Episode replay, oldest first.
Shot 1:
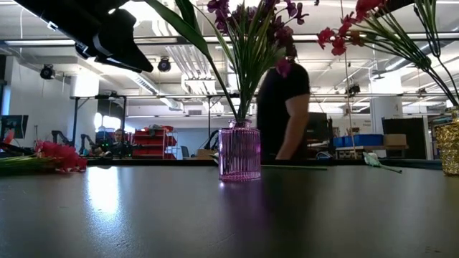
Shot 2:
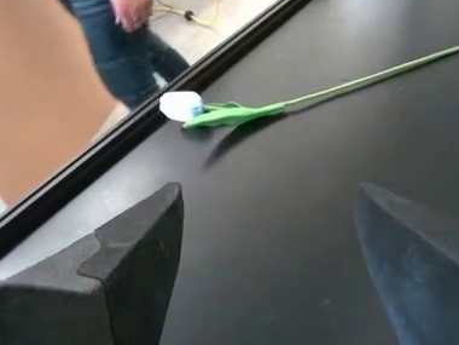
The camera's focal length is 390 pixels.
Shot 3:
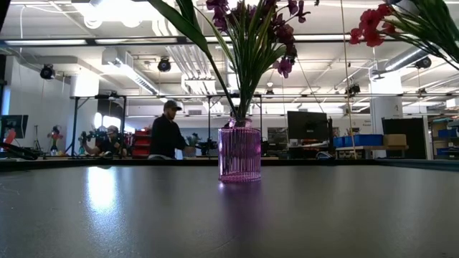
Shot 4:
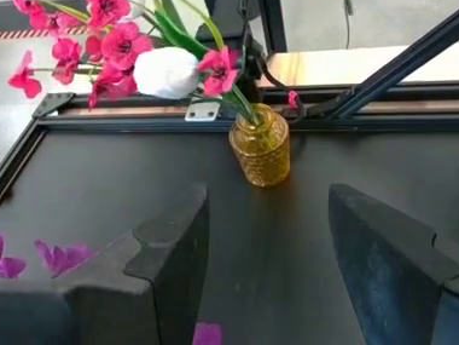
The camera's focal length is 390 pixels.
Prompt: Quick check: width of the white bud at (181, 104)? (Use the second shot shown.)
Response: 3.3 cm

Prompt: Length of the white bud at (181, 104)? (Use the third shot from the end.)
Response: 4.9 cm

